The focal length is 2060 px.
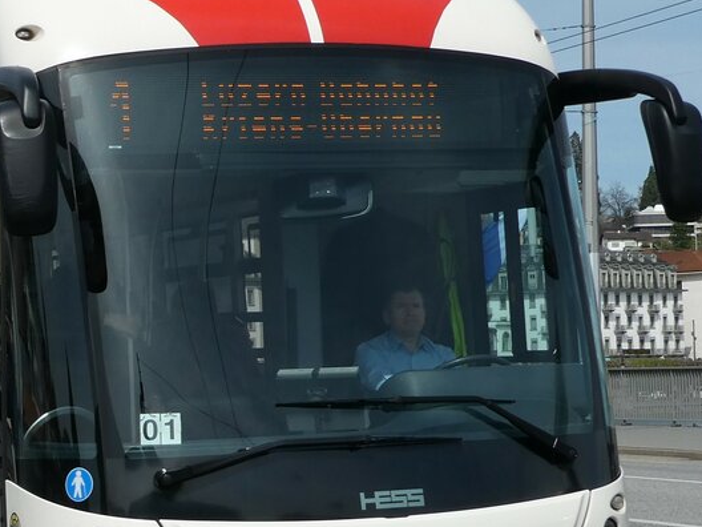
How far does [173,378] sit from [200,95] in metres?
1.11

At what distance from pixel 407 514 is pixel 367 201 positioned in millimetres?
1187

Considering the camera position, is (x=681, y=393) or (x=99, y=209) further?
(x=681, y=393)

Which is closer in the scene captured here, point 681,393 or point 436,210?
point 436,210

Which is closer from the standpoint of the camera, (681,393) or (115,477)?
(115,477)

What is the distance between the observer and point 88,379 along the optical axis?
23.9ft

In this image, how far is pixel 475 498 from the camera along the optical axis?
7524mm

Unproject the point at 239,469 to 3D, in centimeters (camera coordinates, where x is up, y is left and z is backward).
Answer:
(-72, 39, -723)

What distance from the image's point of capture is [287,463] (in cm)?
728

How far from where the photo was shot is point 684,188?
26.2ft

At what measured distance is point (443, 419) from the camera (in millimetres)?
7536

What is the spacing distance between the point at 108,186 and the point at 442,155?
1322 mm

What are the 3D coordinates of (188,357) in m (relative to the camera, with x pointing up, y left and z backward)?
(-0.33, 0.58, -7.32)

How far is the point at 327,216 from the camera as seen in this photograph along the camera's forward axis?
767cm

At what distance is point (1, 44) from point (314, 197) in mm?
1368

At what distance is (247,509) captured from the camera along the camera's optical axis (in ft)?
23.7

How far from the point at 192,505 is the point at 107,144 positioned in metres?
1.37

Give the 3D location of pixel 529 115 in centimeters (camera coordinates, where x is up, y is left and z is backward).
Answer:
(58, -70, -820)

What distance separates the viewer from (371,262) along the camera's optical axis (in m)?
7.68

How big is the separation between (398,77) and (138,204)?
1199 mm

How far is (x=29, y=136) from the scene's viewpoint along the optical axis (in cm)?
703
